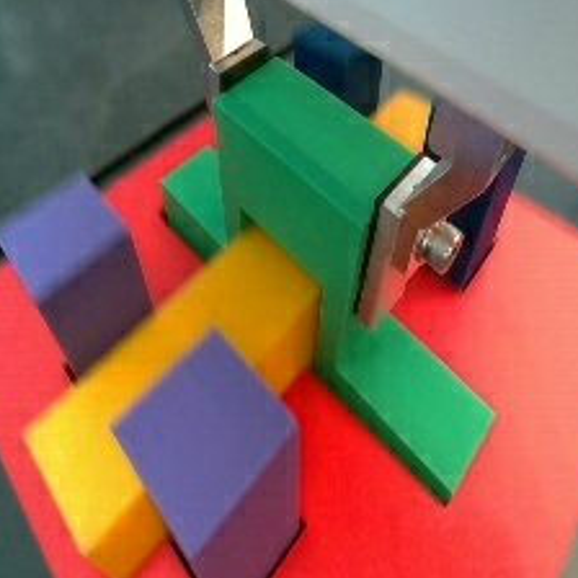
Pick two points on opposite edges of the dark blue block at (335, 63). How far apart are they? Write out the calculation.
Actual span: about 4.2 cm
Edges: (295, 36), (377, 91)
Span in the image = sqrt((377 - 295)^2 + (91 - 36)^2) = 99 px
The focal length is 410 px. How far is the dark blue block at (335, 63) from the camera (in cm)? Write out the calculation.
Depth = focal length * actual span / span in the image = 410 * 4.2 / 99 = 17.4 cm
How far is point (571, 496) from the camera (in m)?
0.132
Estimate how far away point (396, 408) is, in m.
0.141
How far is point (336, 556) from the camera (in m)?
0.125
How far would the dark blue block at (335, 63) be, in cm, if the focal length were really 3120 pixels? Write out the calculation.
Depth = focal length * actual span / span in the image = 3120 * 4.2 / 99 = 132.4 cm
